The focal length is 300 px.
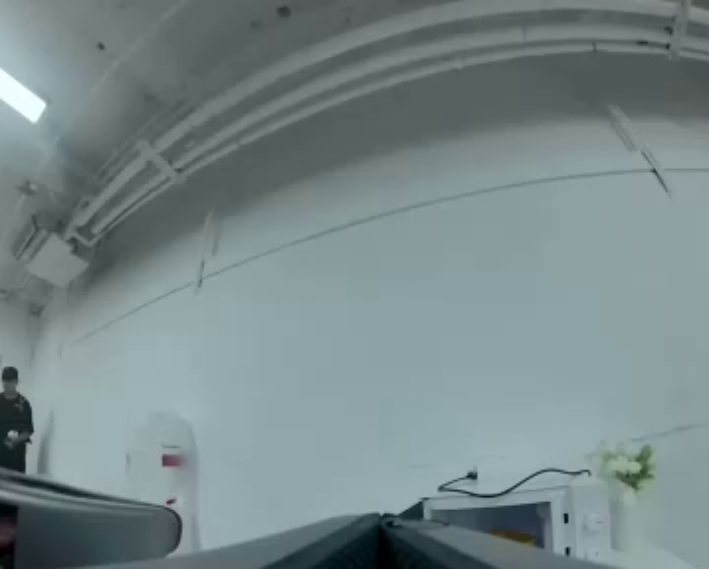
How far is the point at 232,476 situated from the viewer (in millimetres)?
1230

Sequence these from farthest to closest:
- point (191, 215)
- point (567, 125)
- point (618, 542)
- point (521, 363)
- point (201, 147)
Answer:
point (191, 215), point (201, 147), point (567, 125), point (521, 363), point (618, 542)

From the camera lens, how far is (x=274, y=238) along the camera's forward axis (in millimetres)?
1883

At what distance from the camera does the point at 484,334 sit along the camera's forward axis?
108.6 cm

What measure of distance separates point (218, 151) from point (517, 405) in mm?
2259

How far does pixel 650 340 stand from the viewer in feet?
2.647

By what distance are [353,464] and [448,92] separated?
238.7cm

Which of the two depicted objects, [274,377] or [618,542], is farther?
[274,377]

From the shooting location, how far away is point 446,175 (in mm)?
1584

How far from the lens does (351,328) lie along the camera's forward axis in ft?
4.410

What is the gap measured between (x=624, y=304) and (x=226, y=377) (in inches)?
75.41

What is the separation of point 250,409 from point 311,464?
454 mm

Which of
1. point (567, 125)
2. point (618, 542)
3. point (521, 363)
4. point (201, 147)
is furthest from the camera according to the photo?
point (201, 147)

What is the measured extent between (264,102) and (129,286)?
6.855ft

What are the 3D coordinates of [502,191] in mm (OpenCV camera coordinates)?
(709, -484, 1397)

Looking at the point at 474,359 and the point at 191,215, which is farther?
the point at 191,215

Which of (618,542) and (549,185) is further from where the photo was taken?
(549,185)

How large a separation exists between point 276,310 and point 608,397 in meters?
1.558

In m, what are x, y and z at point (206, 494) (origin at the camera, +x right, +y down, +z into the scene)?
(-0.814, 1.055, 1.242)

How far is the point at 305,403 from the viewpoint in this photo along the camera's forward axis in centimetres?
125.4

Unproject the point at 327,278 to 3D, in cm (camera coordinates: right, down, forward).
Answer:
(-13.6, -3.2, 154.5)

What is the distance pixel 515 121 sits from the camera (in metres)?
1.618

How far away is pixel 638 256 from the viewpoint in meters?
0.974
